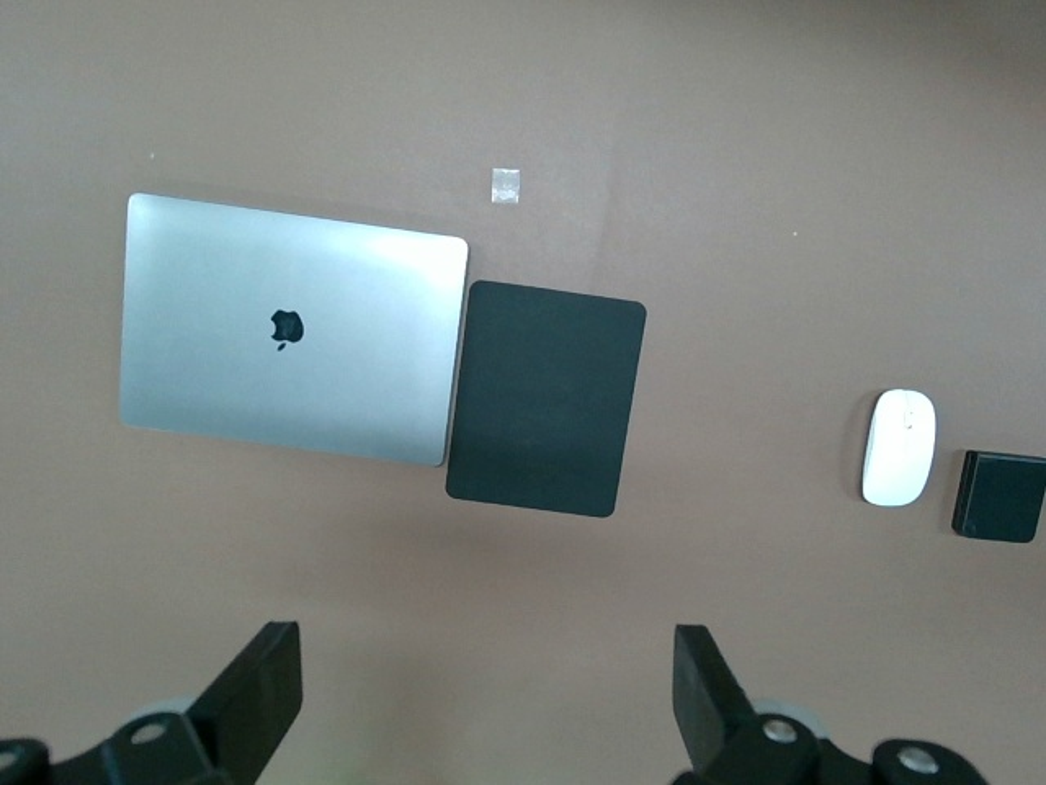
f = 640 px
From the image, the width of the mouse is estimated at 2.3 inches.
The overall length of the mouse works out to 4.4 inches.
